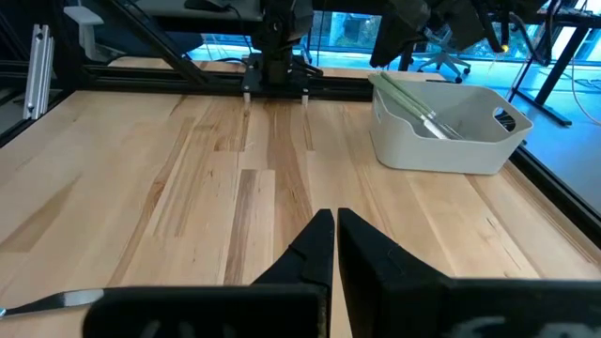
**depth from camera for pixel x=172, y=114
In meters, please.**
0.505 m.

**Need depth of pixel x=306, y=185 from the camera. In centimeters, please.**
38.9 cm.

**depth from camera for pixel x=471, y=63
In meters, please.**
3.542 m.

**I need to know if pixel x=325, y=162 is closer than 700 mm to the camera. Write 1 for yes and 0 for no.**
1

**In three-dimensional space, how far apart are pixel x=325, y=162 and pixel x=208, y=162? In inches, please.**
6.2 in.

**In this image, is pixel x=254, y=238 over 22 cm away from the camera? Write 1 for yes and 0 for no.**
1

